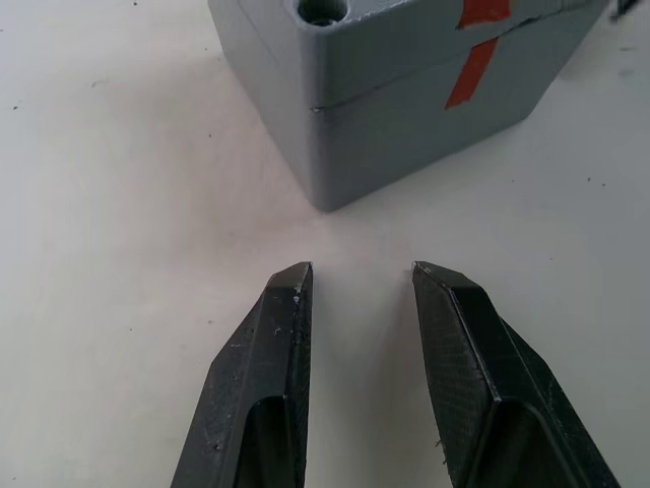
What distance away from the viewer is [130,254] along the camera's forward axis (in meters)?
0.103

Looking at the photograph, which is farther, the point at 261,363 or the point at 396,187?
the point at 396,187

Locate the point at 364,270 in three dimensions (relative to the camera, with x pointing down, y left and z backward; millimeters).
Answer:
(7, -10, -104)

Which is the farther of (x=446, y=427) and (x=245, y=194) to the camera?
(x=245, y=194)

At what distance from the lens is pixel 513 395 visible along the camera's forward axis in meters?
0.058

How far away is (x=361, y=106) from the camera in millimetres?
76

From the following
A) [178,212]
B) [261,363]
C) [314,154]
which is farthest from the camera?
[178,212]

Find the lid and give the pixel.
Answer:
(427, 11)

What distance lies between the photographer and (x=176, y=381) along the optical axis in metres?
0.095

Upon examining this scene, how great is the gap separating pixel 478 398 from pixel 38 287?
11.0cm

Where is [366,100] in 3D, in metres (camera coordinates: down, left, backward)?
(-0.027, -0.007, -0.075)

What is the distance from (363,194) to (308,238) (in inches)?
0.77

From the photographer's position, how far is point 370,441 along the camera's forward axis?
89mm

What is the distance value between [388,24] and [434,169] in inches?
2.39

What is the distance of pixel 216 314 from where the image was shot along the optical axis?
10.1 centimetres

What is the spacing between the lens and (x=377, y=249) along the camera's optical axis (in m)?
0.105

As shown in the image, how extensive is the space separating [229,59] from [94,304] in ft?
0.268

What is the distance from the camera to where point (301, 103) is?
0.244ft
